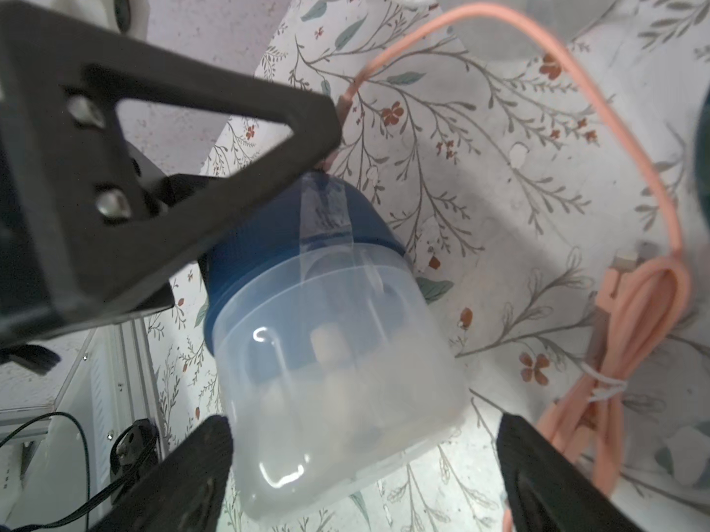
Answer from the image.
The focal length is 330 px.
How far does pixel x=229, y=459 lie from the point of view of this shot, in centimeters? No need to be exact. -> That's 10 centimeters.
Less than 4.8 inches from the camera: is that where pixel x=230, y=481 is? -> Nope.
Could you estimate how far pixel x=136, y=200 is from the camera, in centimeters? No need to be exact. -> Looks like 8 centimeters.
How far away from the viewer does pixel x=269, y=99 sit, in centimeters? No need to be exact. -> Around 9 centimeters.
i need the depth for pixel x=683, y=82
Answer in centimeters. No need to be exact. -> That's 12 centimeters.
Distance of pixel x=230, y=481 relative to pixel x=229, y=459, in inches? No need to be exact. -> Estimated: 7 inches.
